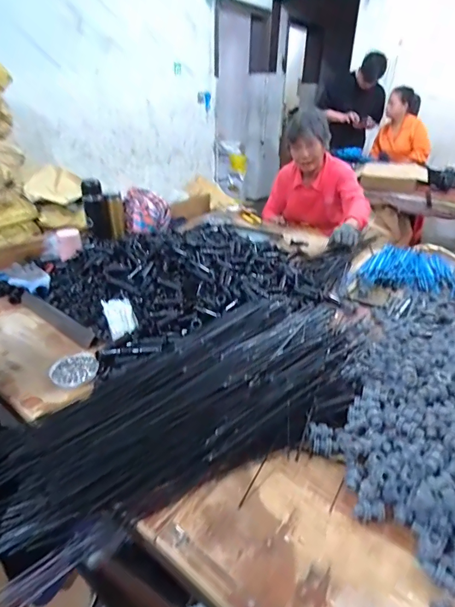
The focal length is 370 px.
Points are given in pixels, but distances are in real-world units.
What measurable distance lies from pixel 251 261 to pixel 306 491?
660mm

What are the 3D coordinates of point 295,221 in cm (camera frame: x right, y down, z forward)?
(30.6, -37.3, 167.2)

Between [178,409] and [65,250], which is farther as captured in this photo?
[65,250]

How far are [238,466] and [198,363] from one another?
0.184m

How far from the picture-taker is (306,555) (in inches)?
17.34

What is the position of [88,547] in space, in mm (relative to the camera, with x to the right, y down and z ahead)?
(-174, 306, 462)

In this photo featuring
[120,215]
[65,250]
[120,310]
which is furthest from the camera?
[120,215]

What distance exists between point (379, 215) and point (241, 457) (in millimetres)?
1997

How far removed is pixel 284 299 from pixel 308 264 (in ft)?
1.000

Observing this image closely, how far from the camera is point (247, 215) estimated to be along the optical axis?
1580 millimetres

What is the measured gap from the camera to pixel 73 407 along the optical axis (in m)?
0.608

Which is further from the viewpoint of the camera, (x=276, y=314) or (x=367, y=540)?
(x=276, y=314)

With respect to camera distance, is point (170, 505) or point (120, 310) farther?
point (120, 310)

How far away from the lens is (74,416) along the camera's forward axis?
57.3 centimetres

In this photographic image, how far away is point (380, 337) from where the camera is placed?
2.633ft

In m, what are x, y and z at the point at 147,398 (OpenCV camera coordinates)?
(-0.126, 0.151, 0.583)

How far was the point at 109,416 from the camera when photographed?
0.548m

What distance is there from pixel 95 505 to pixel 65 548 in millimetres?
56

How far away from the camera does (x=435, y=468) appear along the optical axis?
1.557 feet

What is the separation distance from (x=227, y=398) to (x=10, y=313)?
2.037 feet

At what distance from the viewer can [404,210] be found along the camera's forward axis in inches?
82.59

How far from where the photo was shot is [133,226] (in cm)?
127.6

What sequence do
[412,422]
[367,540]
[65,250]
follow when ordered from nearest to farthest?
[367,540] < [412,422] < [65,250]
